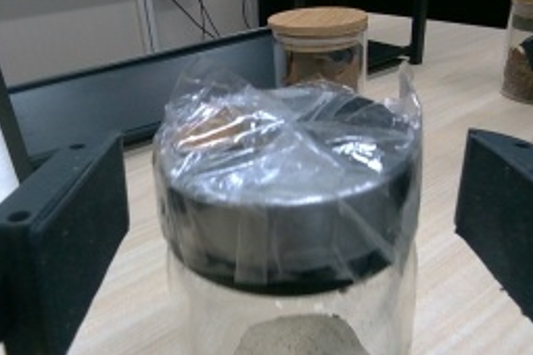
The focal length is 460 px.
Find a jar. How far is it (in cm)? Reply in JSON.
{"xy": [289, 176], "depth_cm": 7.8}
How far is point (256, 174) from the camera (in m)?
0.079
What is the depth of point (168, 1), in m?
1.821
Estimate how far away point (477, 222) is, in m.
0.095
